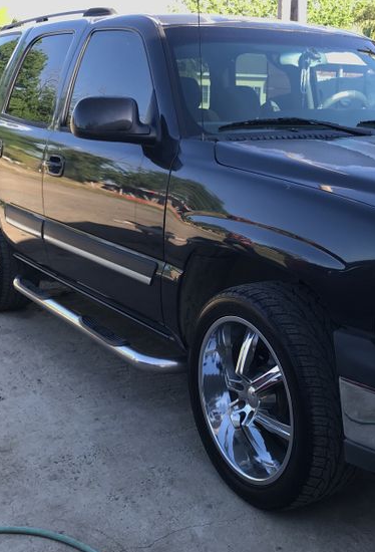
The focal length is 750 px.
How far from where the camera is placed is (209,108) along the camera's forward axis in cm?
341

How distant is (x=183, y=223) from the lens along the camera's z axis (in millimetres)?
3120

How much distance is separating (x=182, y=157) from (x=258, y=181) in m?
0.52

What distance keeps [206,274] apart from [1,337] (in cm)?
221

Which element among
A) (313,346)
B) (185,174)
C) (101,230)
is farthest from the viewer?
(101,230)

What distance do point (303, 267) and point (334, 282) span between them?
15 cm

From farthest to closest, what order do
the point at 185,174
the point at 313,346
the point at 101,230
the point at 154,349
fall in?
the point at 154,349 > the point at 101,230 > the point at 185,174 > the point at 313,346

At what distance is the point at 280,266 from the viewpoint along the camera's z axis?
2.64 meters

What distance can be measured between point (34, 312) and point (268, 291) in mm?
3086

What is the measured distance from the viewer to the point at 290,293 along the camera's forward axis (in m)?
2.72

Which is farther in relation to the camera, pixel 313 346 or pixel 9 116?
pixel 9 116

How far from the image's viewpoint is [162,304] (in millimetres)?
3395

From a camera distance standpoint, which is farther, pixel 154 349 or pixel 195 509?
pixel 154 349

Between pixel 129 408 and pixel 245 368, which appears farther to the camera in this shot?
pixel 129 408

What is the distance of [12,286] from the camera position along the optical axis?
5.22m

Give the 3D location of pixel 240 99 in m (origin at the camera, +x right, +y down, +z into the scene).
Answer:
(0.24, -0.81, 3.48)

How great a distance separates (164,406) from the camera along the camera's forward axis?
3.93 meters

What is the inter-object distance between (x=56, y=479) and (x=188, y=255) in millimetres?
1100

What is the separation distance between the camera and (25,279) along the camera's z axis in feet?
16.5

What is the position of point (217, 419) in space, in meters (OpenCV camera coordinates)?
(0.12, 0.60, 3.13)

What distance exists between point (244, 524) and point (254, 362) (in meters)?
0.62

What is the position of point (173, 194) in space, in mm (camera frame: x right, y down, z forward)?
(-56, -343, 3184)

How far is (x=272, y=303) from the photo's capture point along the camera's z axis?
8.86 ft
